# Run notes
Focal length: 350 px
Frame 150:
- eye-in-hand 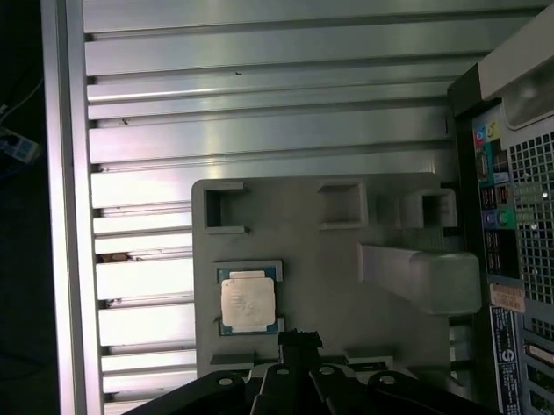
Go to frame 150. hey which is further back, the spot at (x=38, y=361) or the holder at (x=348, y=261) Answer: spot at (x=38, y=361)
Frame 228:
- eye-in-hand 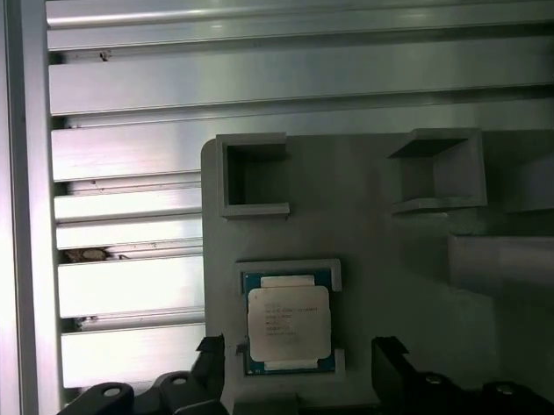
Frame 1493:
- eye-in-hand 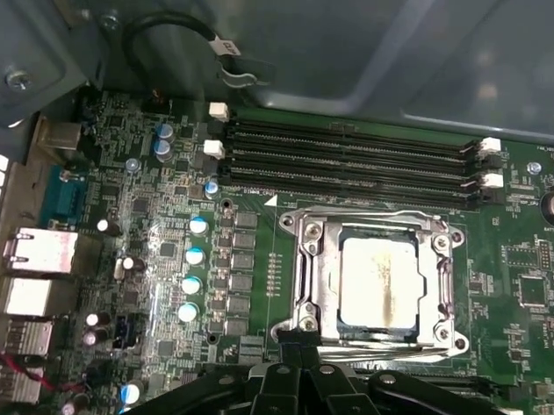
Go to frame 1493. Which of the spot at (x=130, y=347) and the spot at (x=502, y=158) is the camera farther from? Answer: spot at (x=502, y=158)
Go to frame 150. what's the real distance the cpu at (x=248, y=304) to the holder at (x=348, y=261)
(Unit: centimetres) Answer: 9.3
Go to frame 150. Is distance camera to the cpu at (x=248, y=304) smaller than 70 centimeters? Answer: Yes.
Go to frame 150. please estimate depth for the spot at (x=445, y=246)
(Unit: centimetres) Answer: 30.8
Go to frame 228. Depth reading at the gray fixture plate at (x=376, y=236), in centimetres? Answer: 19.8
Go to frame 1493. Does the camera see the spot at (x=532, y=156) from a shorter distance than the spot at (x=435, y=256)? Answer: No.
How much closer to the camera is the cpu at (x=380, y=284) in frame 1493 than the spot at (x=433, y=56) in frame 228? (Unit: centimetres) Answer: 3.8
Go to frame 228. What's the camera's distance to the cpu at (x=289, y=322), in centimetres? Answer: 18.0
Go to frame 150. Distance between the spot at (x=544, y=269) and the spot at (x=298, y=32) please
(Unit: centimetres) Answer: 27.2
